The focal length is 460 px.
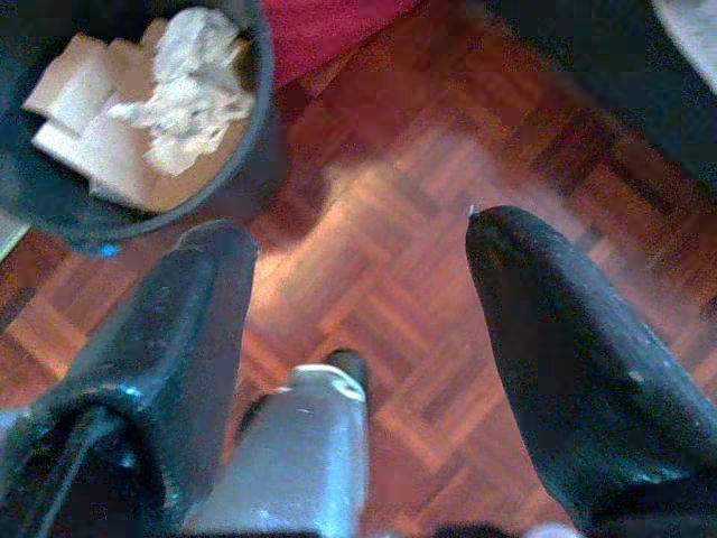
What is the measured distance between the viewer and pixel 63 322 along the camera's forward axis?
669 millimetres

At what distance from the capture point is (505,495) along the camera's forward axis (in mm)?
628

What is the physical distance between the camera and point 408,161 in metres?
0.666

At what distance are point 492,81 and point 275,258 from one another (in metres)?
0.417

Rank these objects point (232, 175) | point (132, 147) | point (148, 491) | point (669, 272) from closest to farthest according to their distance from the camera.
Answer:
1. point (148, 491)
2. point (232, 175)
3. point (132, 147)
4. point (669, 272)

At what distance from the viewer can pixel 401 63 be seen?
671 millimetres

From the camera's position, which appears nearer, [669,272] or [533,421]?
[533,421]

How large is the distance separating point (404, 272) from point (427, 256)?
4.1 cm

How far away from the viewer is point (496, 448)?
0.633m

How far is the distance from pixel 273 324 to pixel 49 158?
0.345m

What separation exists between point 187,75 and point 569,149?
52.8cm

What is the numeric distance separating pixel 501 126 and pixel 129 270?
0.589m

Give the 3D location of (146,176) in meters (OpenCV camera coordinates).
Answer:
(-0.240, -0.099, 0.516)

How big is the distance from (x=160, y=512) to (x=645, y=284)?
73.9 centimetres

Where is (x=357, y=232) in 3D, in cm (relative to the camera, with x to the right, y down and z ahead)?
(0.5, -4.5, 66.5)

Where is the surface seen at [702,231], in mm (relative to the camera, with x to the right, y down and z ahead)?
(504, -45, 641)

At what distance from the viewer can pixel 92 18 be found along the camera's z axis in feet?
1.591

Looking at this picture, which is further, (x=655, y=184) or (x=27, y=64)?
(x=655, y=184)

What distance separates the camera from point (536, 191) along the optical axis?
2.157 feet

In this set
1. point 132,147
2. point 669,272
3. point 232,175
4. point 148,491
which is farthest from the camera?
point 669,272

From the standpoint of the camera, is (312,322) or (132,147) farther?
(312,322)

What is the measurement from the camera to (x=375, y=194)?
66.6 cm

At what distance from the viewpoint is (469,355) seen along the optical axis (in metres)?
0.644
